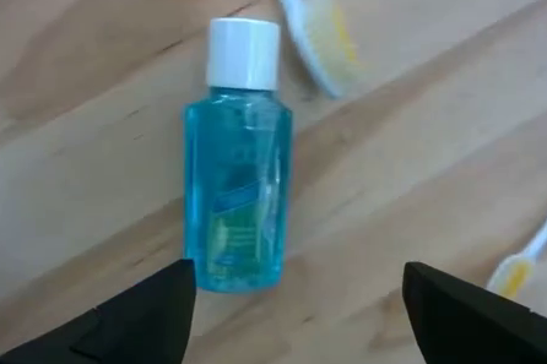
<question>With the gripper opened to 2cm, will the small blue bottle fit between the fingers? (Y/N)</question>
<answer>N</answer>
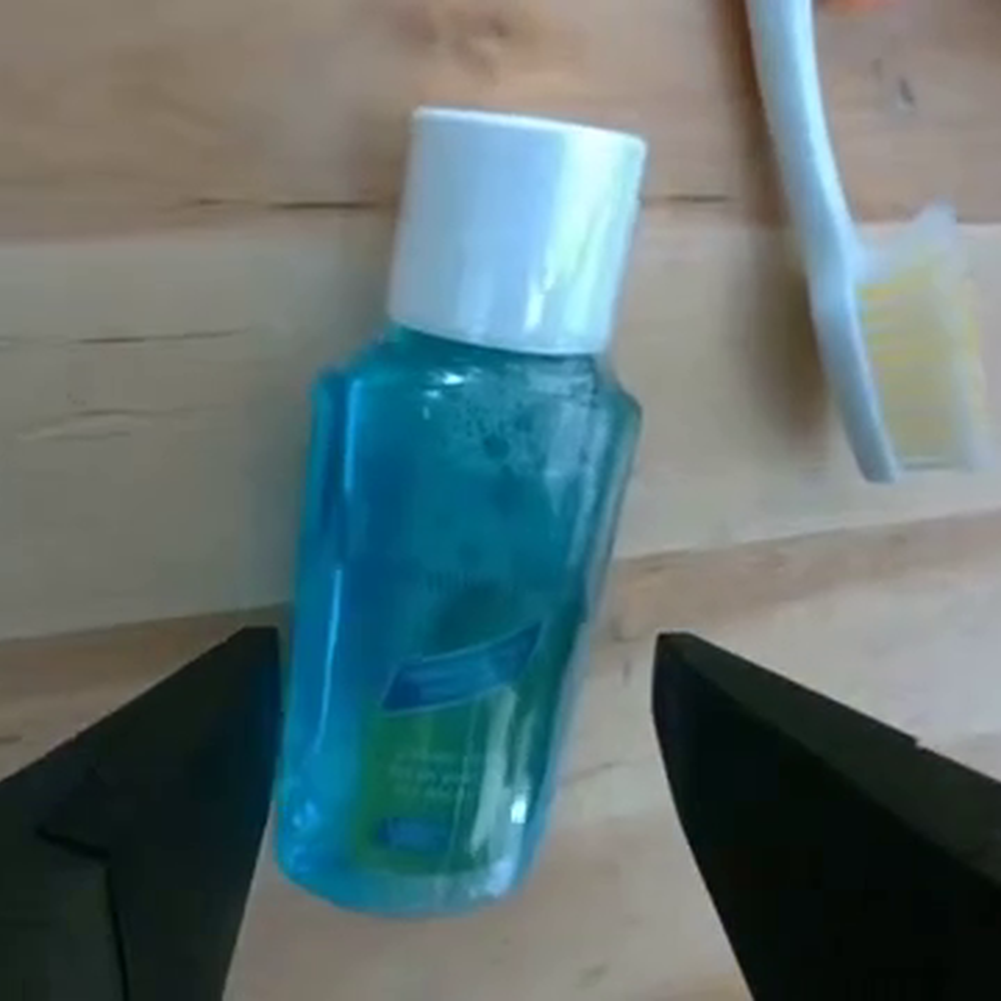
<question>With the gripper opened to 0.93cm, will the white cap fit between the fingers? (Y/N)</question>
<answer>N</answer>
